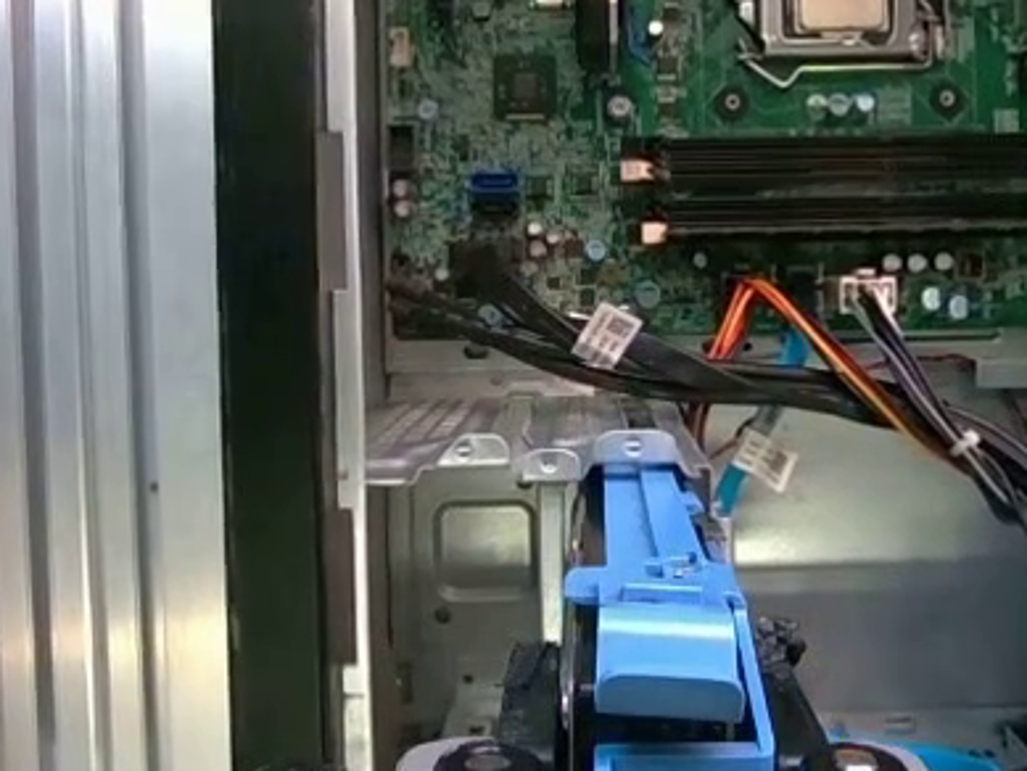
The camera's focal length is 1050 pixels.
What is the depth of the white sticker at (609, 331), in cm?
30.2
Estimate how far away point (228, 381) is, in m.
0.203
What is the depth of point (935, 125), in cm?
36.1
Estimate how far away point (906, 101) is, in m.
0.361
